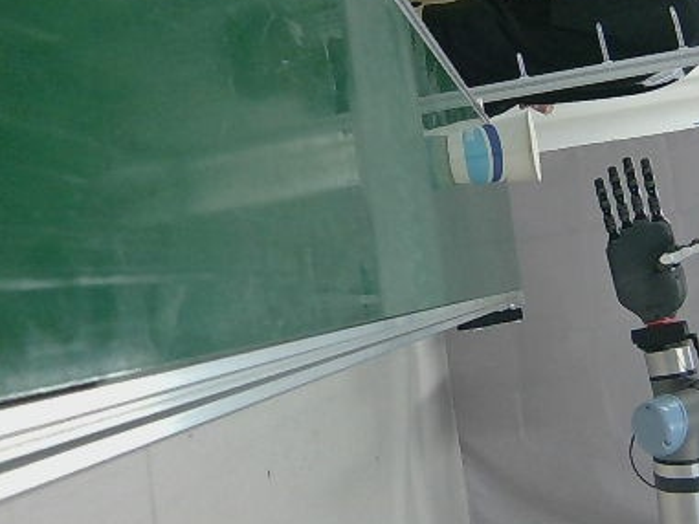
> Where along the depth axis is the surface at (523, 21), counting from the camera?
1803 mm.
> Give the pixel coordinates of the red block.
The camera can't see the red block from here.
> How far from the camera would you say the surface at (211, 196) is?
287 mm.
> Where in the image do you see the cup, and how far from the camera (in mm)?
(487, 152), 870 mm
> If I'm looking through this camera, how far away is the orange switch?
I can't see the orange switch here.
